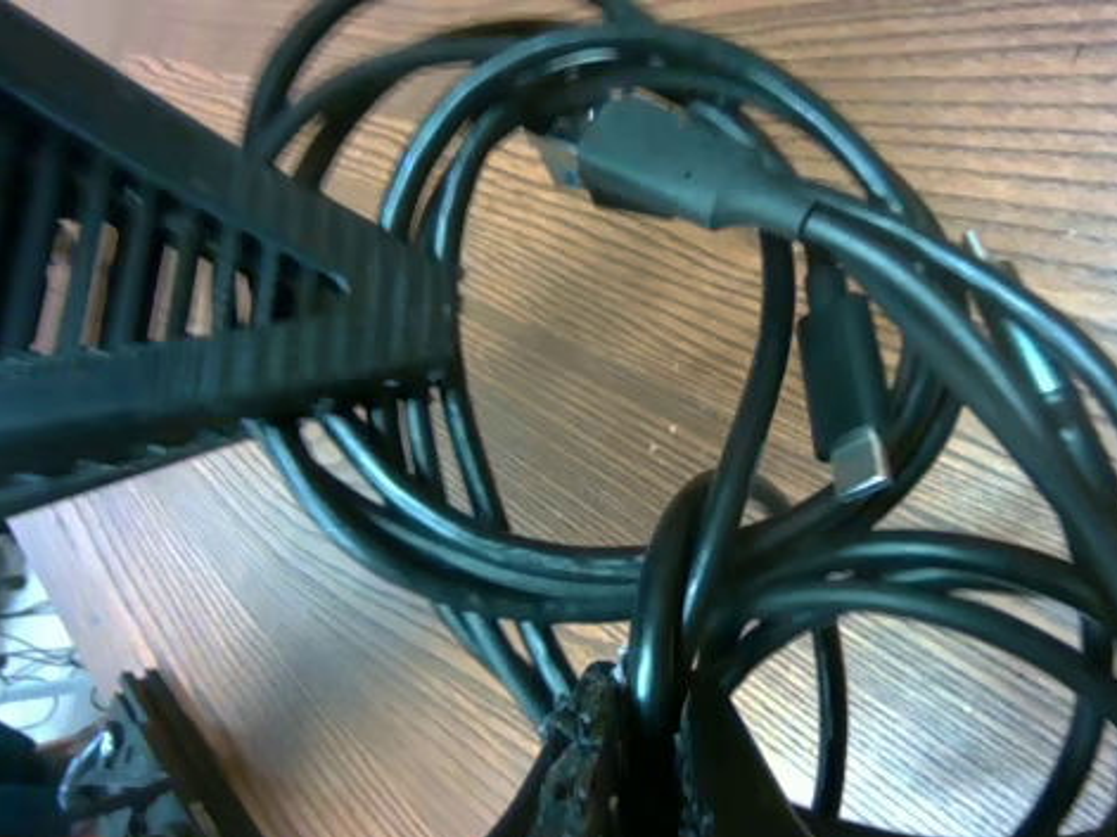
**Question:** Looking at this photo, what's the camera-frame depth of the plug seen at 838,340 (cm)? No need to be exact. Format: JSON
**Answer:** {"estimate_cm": 11}

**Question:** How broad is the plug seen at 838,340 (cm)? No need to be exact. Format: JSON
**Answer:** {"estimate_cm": 1}

